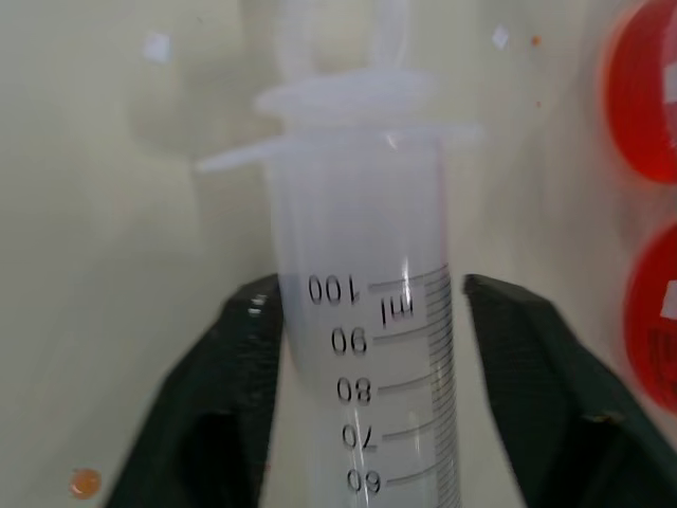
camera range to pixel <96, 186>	9 centimeters
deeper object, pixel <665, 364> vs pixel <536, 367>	Pixel <665, 364>
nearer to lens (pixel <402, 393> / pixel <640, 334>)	Pixel <402, 393>
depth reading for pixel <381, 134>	8 centimeters
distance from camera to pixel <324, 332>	9 centimeters
